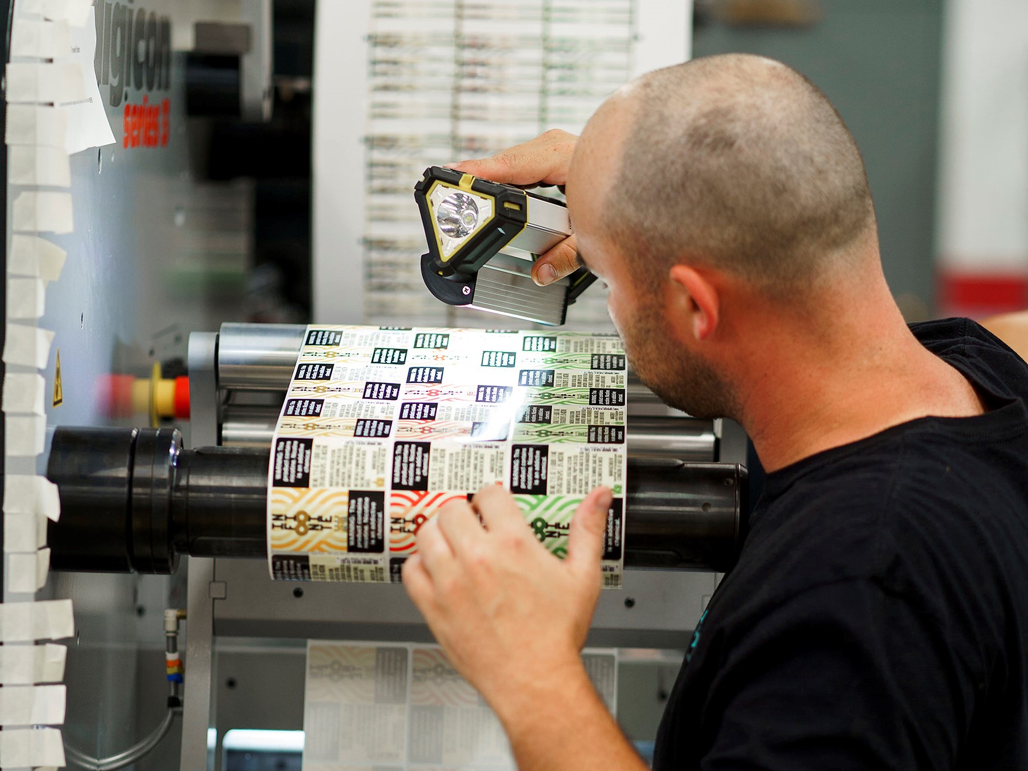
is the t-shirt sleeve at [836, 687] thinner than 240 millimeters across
yep
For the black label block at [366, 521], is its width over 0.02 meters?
yep
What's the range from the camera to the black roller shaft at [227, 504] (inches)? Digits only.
48
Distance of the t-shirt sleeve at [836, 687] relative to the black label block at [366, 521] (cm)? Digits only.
40
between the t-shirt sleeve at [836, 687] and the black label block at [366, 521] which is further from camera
black label block
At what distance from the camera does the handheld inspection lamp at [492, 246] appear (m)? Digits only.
1.30
